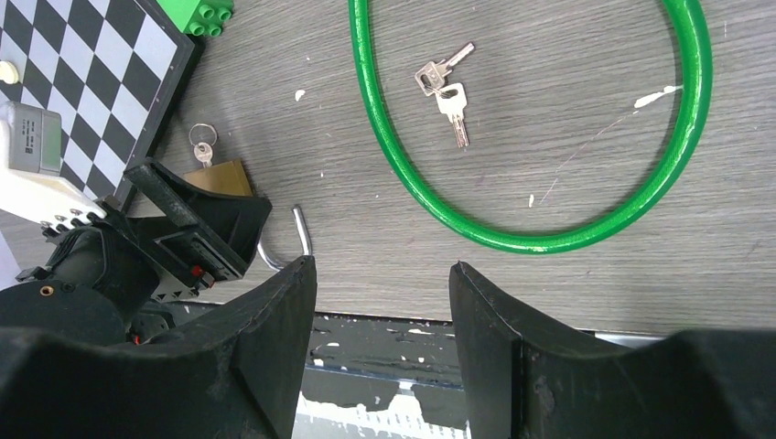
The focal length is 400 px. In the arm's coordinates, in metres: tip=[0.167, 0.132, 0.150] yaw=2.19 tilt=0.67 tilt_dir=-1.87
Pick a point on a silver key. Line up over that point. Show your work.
Silver key: pixel (451, 104)
Going straight down, the gripper lands at: (474, 180)
Offset right in the picture ~ -0.017 m
Offset up in the picture ~ 0.048 m
Picture right, in the arm's axes = (cos(yaw), sin(yaw)) = (cos(2.19), sin(2.19)) = (-0.580, 0.814)
Picture up, in the arm's axes = (-sin(yaw), cos(yaw)) = (-0.814, -0.580)
Move = offset right * picture right + offset up * picture up = -0.017 * (-0.580, 0.814) + 0.048 * (-0.814, -0.580) = (-0.029, -0.042) m
New position = tip + move = (0.167, 0.132) + (-0.029, -0.042) = (0.138, 0.090) m
Distance to move = sqrt((-0.029)**2 + (-0.042)**2) = 0.051 m
Lined up to begin with (within 0.02 m)? 0.051 >= 0.02, so no
